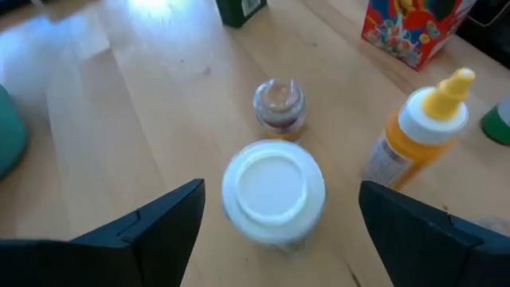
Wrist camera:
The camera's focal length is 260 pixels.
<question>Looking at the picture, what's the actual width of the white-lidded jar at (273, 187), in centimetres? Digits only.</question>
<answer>4.5</answer>
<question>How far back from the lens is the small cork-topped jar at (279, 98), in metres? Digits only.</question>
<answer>0.191</answer>
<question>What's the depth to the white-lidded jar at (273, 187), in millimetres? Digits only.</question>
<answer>109</answer>
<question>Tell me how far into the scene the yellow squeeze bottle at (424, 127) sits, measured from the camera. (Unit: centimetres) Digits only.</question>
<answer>12.6</answer>
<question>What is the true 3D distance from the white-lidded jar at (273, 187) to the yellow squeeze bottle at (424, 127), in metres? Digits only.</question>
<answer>0.081</answer>
